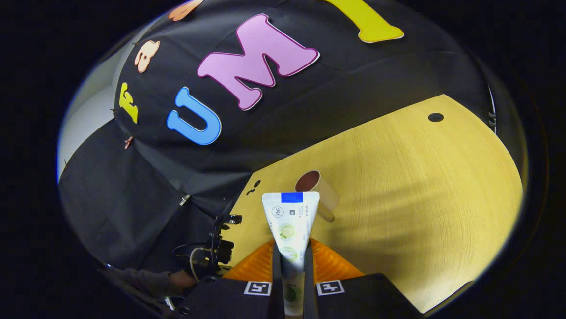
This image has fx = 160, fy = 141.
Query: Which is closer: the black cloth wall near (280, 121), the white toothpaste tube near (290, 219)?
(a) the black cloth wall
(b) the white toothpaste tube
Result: b
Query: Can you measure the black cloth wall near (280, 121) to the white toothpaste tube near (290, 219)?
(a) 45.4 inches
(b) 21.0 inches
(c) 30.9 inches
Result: b
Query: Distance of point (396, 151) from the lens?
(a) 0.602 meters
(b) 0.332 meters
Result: b
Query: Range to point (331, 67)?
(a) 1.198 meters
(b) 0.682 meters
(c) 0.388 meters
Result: c
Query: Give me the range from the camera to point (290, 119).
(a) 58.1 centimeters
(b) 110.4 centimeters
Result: a
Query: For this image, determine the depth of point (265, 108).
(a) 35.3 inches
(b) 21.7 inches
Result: b
